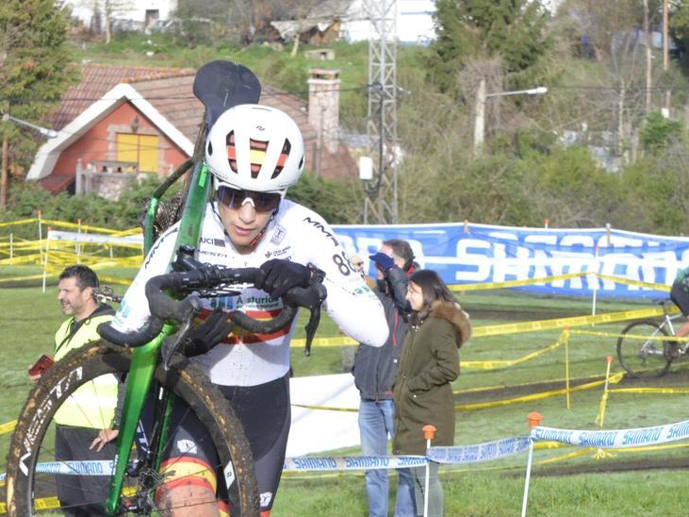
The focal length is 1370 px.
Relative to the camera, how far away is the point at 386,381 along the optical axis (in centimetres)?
1053

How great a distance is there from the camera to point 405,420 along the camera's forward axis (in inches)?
379

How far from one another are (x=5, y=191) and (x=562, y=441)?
42.4m

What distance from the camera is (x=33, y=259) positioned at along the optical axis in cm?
3145

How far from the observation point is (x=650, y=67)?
224 feet

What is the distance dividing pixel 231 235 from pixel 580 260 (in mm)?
21086

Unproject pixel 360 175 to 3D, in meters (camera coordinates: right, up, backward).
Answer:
(0.45, 2.37, -38.99)

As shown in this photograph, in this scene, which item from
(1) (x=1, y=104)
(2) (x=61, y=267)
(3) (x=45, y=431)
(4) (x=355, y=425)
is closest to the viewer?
(3) (x=45, y=431)

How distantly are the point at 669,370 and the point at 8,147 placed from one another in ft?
109

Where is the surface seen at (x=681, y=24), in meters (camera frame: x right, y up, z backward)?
(16.86, 11.72, -69.20)

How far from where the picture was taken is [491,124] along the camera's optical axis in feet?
196

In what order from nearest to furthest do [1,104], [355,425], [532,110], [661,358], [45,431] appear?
[45,431] → [355,425] → [661,358] → [1,104] → [532,110]

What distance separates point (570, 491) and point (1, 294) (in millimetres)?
18575

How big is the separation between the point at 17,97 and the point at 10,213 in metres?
5.20

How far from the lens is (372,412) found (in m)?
10.7

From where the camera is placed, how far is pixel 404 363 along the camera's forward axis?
9698 mm

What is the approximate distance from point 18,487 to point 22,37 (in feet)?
146

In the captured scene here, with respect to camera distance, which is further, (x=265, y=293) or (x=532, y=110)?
(x=532, y=110)

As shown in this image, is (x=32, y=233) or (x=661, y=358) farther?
(x=32, y=233)

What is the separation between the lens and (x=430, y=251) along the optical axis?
85.2 ft

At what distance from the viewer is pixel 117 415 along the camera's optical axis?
5.44m

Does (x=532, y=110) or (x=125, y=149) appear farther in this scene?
(x=532, y=110)

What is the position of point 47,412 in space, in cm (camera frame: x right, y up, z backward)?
(-114, -59, -520)
